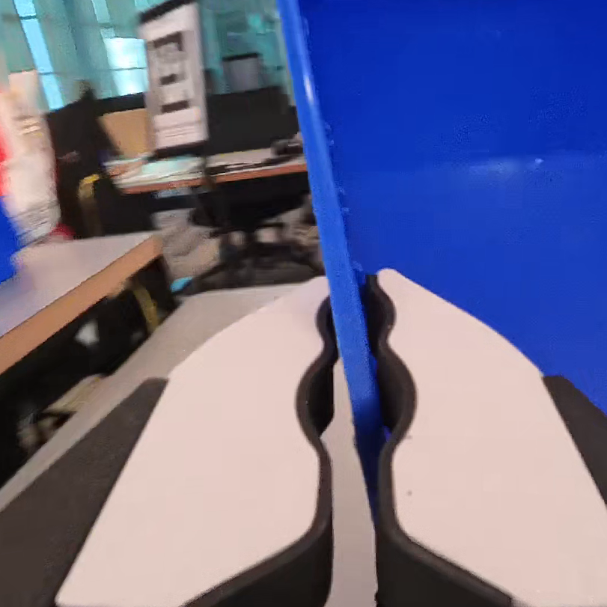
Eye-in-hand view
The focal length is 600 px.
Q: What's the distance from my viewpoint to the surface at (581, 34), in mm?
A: 293 mm from the camera.
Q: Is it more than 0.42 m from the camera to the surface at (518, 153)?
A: No.
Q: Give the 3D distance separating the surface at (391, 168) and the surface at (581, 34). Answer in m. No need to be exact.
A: I'd say 0.13 m.
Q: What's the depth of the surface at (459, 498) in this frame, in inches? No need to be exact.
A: Close to 3 in.
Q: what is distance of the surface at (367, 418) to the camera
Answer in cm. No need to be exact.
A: 11 cm, roughly.
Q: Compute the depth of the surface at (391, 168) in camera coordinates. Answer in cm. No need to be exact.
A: Roughly 25 cm from the viewpoint.
